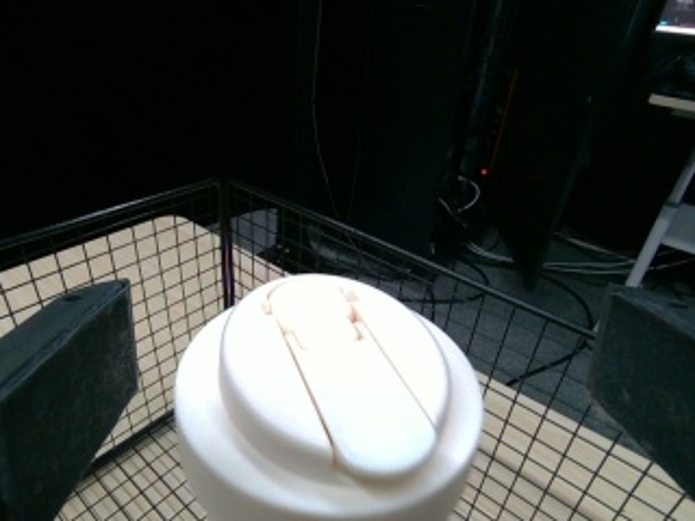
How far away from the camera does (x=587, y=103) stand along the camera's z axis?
51.74 inches

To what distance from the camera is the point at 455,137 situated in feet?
5.194

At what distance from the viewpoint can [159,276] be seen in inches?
18.20

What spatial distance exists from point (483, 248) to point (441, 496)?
6.195 ft

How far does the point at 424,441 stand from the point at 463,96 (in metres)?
1.529

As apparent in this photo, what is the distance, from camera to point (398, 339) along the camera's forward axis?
12.9 centimetres

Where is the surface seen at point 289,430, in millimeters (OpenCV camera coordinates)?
(-13, 37, 101)

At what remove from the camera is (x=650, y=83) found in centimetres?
120.9

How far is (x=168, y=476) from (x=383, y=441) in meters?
0.236

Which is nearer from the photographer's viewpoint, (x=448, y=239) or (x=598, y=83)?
(x=598, y=83)

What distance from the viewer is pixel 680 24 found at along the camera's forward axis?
1397mm

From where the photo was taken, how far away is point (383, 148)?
5.222 ft

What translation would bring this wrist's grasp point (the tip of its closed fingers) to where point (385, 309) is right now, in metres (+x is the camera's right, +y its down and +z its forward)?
(0.010, 0.008, 0.028)

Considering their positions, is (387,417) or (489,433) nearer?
(387,417)

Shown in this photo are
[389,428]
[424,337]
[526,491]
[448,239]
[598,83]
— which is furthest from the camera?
[448,239]

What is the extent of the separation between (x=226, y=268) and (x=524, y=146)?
5.067 ft

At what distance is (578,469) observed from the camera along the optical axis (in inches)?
12.67

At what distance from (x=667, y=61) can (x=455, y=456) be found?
138.2 cm

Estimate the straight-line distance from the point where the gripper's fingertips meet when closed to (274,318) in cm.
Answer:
3.1

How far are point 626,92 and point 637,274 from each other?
59.8 cm

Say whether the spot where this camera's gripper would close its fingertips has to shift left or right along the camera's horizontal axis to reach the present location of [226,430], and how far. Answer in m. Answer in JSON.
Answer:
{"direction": "left", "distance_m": 0.029}

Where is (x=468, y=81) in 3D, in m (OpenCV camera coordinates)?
(0.372, -0.557, 1.494)

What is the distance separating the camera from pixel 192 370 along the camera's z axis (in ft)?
0.401

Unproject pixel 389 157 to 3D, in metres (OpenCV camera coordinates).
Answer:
(0.138, -0.345, 1.593)

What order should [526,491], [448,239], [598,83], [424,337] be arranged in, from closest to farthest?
[424,337] < [526,491] < [598,83] < [448,239]

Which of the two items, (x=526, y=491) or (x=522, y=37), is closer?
(x=526, y=491)

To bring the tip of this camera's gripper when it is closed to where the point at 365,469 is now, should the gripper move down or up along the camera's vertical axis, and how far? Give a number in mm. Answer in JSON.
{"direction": "down", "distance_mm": 36}
